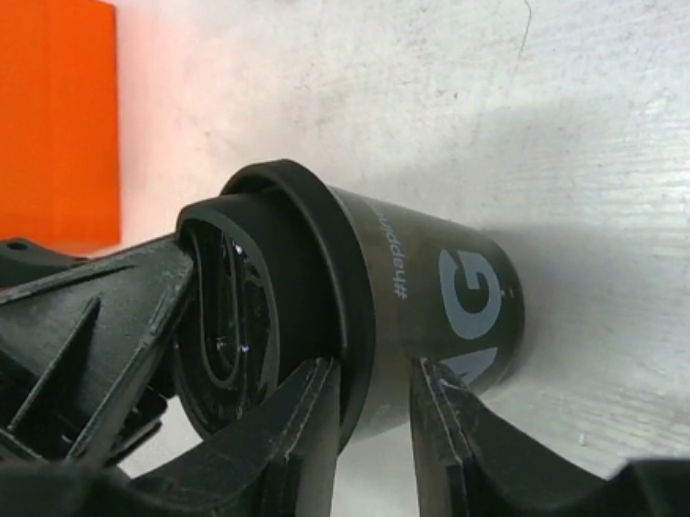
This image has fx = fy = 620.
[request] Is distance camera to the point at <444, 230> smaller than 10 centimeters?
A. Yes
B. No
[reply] B
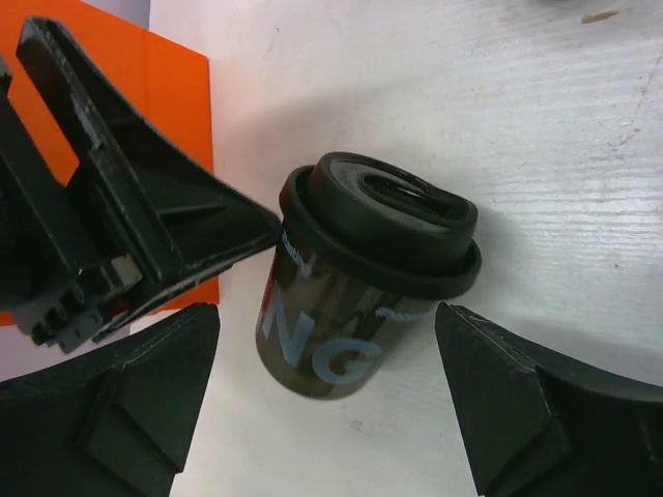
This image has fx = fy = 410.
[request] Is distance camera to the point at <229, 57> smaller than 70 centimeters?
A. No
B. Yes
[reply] B
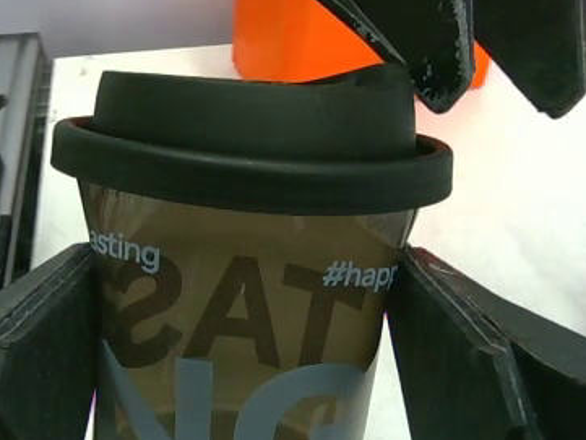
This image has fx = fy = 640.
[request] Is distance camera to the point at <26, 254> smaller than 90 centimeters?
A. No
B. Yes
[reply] B
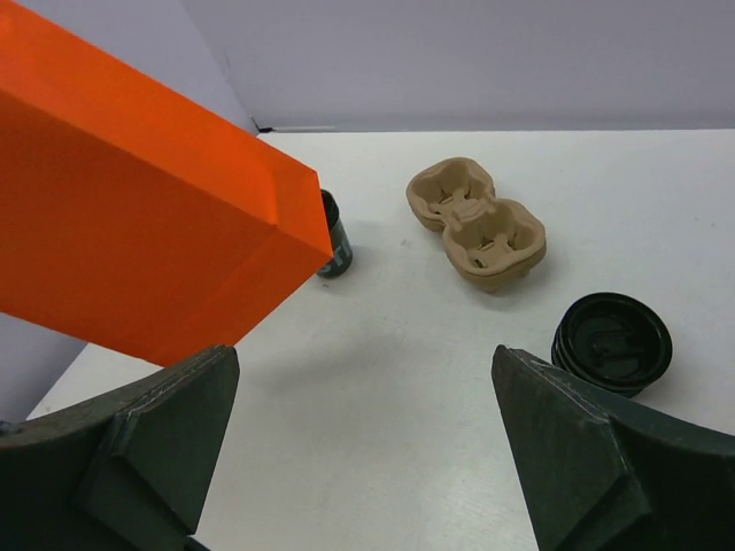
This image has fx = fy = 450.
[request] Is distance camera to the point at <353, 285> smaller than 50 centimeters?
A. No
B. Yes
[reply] A
